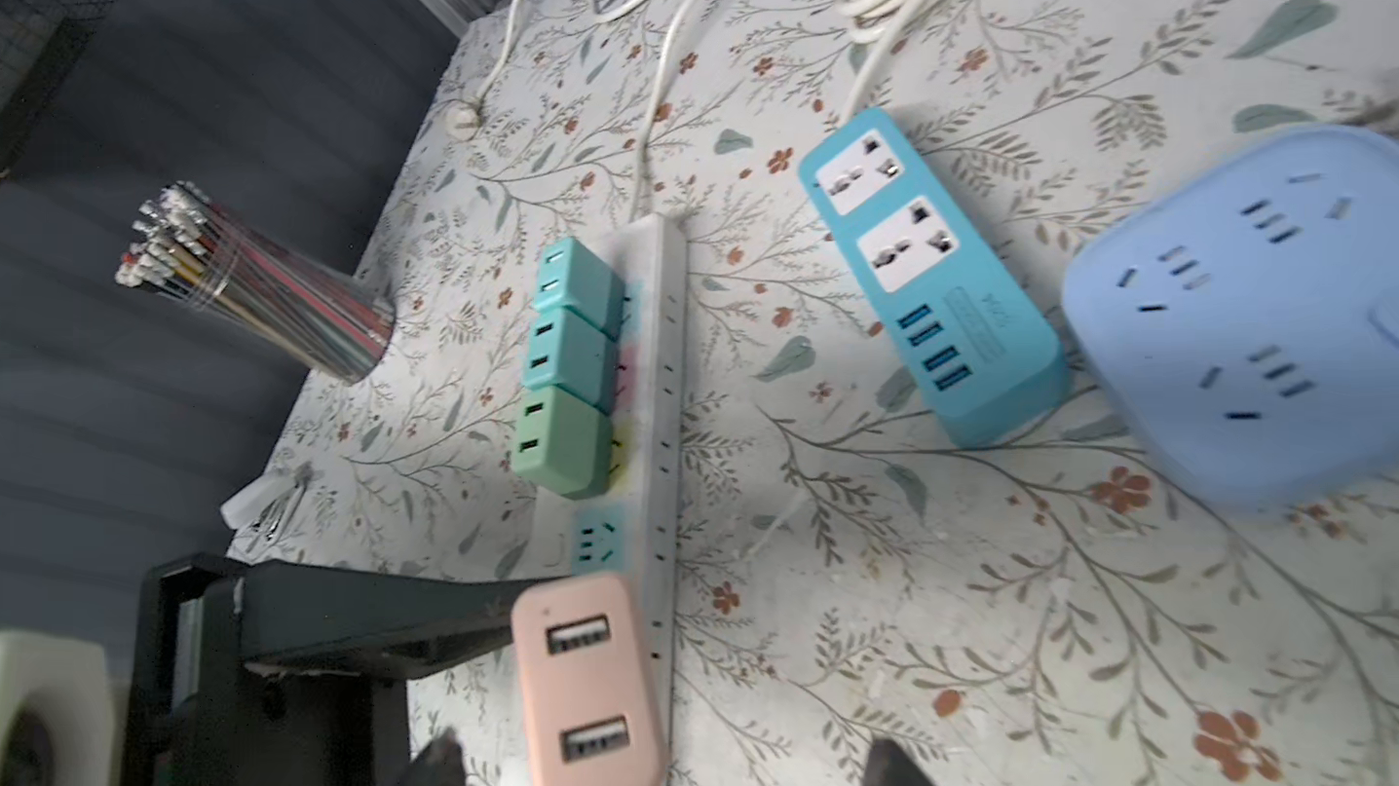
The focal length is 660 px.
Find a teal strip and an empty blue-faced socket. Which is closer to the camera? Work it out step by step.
Teal strip: at (935, 284), depth: about 26.7 cm
Empty blue-faced socket: at (599, 534), depth: about 32.7 cm
Comparison: 26.7 < 32.7
Closer to the camera: teal strip
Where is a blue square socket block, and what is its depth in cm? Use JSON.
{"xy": [1321, 315], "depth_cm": 19.1}
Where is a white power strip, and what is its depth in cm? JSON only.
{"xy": [663, 395], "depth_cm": 34.9}
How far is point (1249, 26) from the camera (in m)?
0.260
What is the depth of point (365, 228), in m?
0.748
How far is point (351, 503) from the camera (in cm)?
54.0
